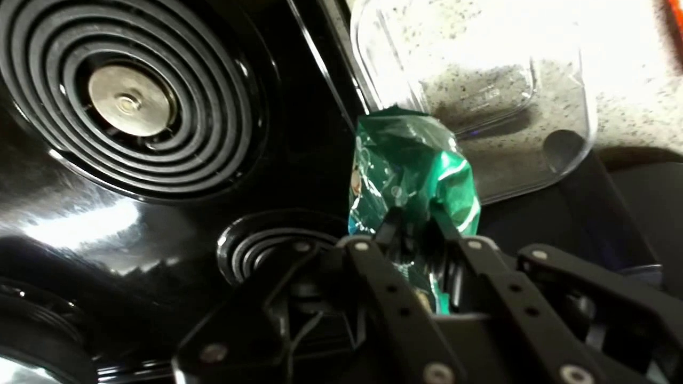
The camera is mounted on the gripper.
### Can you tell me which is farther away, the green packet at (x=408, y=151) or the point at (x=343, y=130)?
Of the green packet at (x=408, y=151) and the point at (x=343, y=130), the one with the larger depth is the point at (x=343, y=130).

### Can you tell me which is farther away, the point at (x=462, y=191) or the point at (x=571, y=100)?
Of the point at (x=462, y=191) and the point at (x=571, y=100), the one with the larger depth is the point at (x=571, y=100).

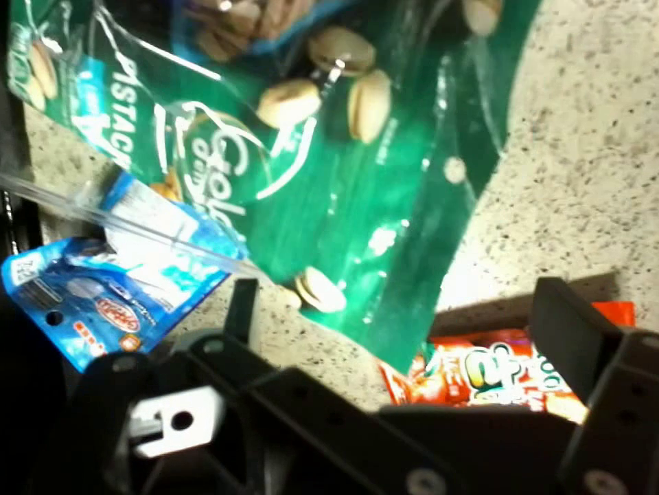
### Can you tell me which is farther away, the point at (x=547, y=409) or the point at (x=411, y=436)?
Of the point at (x=547, y=409) and the point at (x=411, y=436), the one with the larger depth is the point at (x=547, y=409).

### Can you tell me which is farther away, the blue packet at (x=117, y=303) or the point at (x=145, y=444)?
Of the blue packet at (x=117, y=303) and the point at (x=145, y=444), the one with the larger depth is the blue packet at (x=117, y=303).

